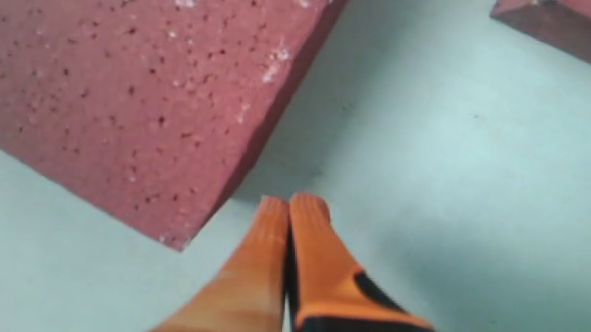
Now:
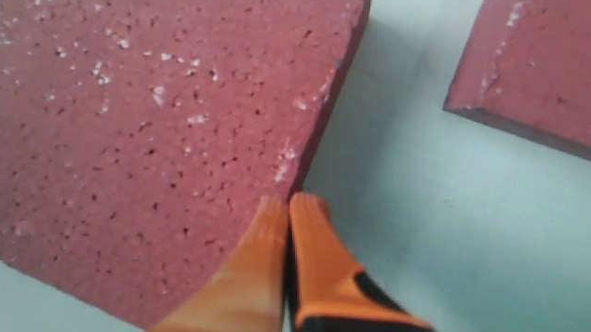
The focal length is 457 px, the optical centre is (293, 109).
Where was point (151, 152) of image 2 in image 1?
[132, 31]
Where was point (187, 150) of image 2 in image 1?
[171, 34]
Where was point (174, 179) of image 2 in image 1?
[154, 64]
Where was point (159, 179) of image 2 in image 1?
[138, 62]
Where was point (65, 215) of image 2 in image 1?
[34, 86]
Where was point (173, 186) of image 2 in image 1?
[153, 71]
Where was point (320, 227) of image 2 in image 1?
on the gripper
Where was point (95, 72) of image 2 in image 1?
out of view
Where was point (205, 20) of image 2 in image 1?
out of view
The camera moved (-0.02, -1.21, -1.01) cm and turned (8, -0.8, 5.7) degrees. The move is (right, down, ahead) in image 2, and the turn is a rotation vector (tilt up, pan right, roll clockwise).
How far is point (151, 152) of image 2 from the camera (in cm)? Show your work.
Same point in image 1: (132, 31)
Lens distortion: small
Without the rotation = (132, 31) rotated by (-8, 0.8, -5.7) degrees = (137, 111)
Disparity in y = 111 − 152 = -41 px
Pixels from centre = 111 − 109 = 2 px
Depth = (focal length × move down − pixels from centre × move ahead) ÷ disparity = (457 × (-1.21) − 2 × (-1.01)) ÷ (-41) = (-552.97 − (-2.02)) ÷ (-41) = -550.95 ÷ (-41) = 13.4 cm
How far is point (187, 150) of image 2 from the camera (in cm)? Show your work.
Same point in image 1: (171, 34)
Lens distortion: small
Without the rotation = (171, 34) rotated by (-8, 0.8, -5.7) degrees = (176, 110)
Disparity in y = 110 − 150 = -40 px
Pixels from centre = 110 − 109 = 1 px
Depth = (focal length × move down − pixels from centre × move ahead) ÷ disparity = (457 × (-1.21) − 1 × (-1.01)) ÷ (-40) = (-552.97 − (-1.01)) ÷ (-40) = -551.96 ÷ (-40) = 13.8 cm
